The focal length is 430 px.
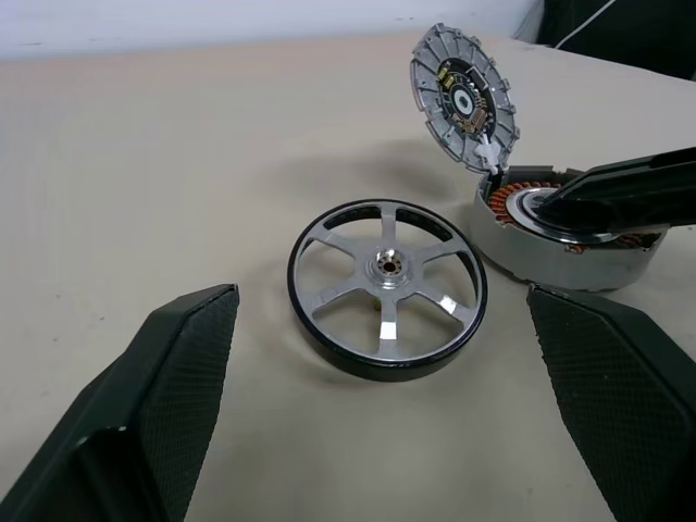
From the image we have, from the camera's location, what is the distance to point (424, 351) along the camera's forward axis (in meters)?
0.17

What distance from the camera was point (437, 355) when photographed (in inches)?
6.17

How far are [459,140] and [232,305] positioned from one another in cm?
17.8

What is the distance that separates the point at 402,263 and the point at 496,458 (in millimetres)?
76

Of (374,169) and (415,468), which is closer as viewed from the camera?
(415,468)

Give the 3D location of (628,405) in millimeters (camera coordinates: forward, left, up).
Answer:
(67, -45, -22)

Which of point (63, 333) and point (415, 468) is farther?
point (63, 333)

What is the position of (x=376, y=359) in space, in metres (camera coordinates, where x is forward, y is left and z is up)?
(0.154, -0.011, -0.034)

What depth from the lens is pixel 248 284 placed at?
0.659 ft

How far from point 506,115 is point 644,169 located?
96 millimetres

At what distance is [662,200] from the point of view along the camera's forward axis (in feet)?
0.58

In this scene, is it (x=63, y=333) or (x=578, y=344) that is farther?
(x=63, y=333)

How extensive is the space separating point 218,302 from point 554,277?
16.5 cm

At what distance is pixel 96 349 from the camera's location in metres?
0.17

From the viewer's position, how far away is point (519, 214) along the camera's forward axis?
0.22m

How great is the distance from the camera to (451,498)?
0.401ft

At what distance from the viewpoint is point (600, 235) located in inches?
7.99

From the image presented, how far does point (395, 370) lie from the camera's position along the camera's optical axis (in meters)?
0.15

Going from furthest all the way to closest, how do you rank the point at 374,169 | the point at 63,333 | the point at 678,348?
1. the point at 374,169
2. the point at 63,333
3. the point at 678,348

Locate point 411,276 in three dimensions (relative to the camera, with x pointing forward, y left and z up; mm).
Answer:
(171, -26, -5)

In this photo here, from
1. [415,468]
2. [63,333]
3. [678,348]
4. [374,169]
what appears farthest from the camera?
[374,169]

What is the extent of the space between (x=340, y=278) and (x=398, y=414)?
0.253ft

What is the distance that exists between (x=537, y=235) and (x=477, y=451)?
114 mm
